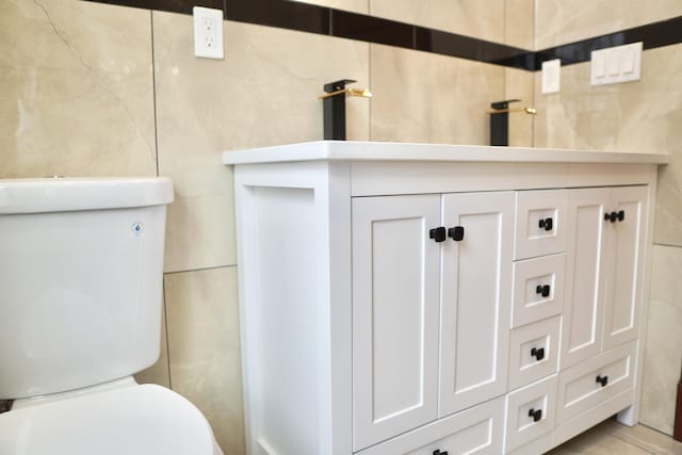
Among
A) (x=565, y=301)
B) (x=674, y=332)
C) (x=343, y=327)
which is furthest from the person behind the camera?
(x=674, y=332)

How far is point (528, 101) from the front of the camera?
179 cm

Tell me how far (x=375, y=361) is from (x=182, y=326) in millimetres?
491

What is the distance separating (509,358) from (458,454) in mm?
250

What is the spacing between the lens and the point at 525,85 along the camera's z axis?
178 centimetres

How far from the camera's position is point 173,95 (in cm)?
108

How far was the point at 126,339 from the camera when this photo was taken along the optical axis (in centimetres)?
94

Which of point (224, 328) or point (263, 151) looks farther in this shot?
point (224, 328)

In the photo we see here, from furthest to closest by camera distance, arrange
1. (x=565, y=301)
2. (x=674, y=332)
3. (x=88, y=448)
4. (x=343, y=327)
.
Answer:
(x=674, y=332) → (x=565, y=301) → (x=343, y=327) → (x=88, y=448)

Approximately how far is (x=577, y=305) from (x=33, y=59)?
1.41 m

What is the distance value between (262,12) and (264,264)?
621 millimetres

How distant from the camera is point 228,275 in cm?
118

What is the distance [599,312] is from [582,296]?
4.5 inches

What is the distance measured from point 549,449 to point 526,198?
703mm

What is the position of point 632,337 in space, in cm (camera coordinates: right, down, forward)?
(92, 35, 151)

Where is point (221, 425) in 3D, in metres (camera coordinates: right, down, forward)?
(-0.30, 0.50, 1.21)

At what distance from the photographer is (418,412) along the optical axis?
3.22 feet

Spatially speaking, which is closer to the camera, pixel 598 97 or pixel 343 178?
pixel 343 178

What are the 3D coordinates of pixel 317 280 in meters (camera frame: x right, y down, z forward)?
(-0.04, 0.10, 0.88)

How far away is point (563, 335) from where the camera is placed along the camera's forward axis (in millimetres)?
1271

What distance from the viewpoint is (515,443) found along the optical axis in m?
1.19

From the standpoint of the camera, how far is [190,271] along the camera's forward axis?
1.13 m

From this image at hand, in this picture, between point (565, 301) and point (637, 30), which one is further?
point (637, 30)
